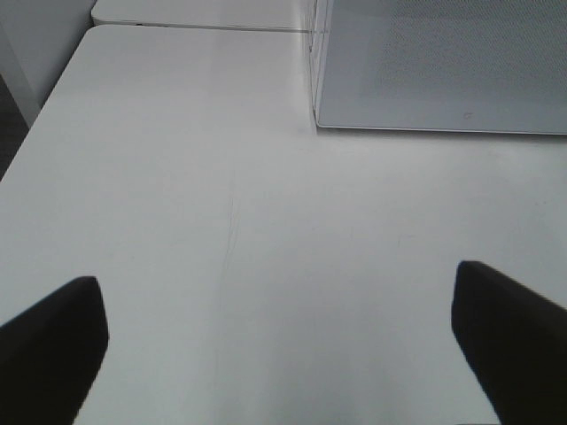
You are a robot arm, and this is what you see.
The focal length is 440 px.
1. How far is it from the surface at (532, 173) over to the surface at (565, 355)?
48.8 centimetres.
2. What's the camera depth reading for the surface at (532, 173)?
50.4 centimetres.
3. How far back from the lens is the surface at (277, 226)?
44.9 centimetres.
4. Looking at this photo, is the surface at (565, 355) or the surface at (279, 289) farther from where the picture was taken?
The surface at (279, 289).
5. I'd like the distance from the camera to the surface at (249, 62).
66.8 centimetres.
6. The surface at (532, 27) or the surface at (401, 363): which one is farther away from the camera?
The surface at (532, 27).
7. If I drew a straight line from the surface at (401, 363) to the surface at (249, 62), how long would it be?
48.2 centimetres.
